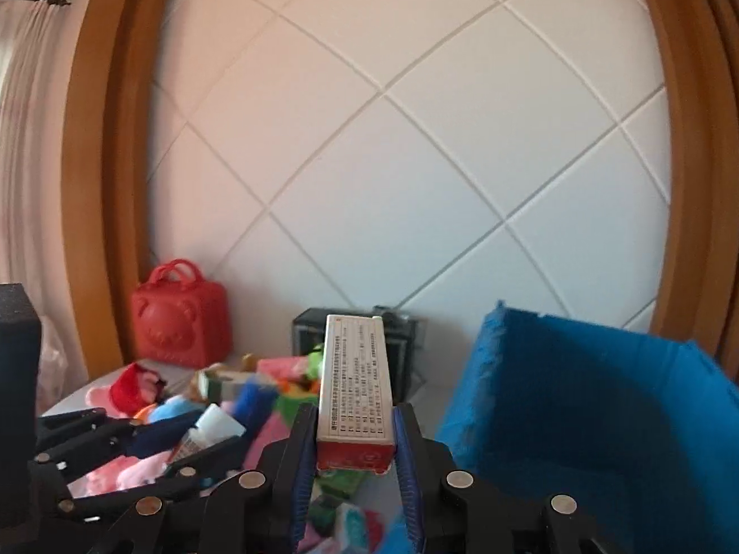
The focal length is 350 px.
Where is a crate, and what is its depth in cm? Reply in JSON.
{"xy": [616, 417], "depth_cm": 47.4}
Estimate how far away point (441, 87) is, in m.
0.629
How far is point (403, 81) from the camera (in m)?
0.644
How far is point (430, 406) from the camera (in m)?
0.755
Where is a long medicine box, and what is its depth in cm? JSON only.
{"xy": [357, 389], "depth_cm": 12.2}
